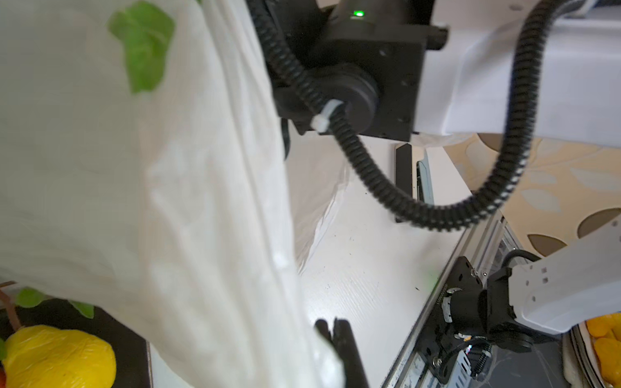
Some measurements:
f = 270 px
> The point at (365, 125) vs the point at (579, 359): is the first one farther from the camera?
no
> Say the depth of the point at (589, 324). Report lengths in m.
0.584 m
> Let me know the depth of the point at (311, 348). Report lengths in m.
0.075 m
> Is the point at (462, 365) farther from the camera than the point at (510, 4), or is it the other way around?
the point at (462, 365)
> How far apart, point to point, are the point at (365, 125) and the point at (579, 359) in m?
0.797 m
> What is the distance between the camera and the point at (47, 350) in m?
0.197 m
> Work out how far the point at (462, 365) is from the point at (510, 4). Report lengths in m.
0.487 m
